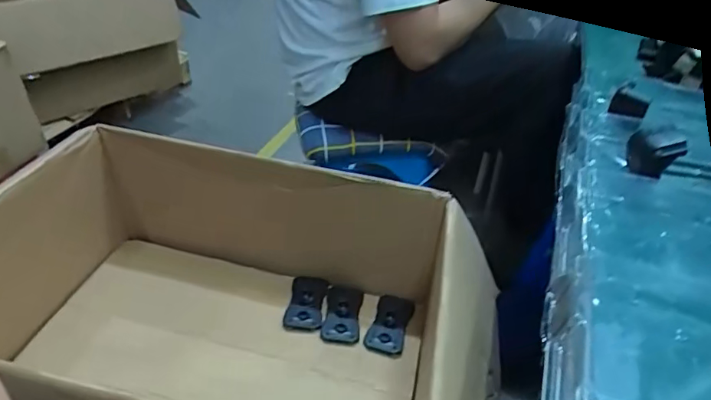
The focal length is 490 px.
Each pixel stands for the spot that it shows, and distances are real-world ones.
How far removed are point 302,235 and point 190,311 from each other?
21.5 cm

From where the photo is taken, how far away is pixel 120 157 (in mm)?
806

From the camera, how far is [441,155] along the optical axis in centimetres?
111.5

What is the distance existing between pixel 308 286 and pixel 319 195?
0.559 ft

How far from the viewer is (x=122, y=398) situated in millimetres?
428

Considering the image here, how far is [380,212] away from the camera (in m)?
0.755

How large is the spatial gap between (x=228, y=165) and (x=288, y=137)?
1.088m

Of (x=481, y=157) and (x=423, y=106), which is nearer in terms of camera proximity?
(x=423, y=106)

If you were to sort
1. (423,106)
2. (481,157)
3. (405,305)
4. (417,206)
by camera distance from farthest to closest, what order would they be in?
1. (481,157)
2. (423,106)
3. (405,305)
4. (417,206)

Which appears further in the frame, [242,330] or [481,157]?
[481,157]

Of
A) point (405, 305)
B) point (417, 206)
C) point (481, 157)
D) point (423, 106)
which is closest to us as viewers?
point (417, 206)

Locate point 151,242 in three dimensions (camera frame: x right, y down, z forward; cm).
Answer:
(-37.4, 7.8, 90.4)

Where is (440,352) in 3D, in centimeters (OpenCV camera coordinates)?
(8.3, 14.9, 48.3)

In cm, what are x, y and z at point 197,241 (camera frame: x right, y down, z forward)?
(-28.5, 7.5, 89.1)

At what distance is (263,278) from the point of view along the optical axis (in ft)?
2.856

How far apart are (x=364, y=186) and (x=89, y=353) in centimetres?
47.0

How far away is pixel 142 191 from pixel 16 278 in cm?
28.6

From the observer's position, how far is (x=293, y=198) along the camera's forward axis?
2.583 feet

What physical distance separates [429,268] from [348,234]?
0.473ft

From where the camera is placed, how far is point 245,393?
70.6cm

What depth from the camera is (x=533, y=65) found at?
92.4cm

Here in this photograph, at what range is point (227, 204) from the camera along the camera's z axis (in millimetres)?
829
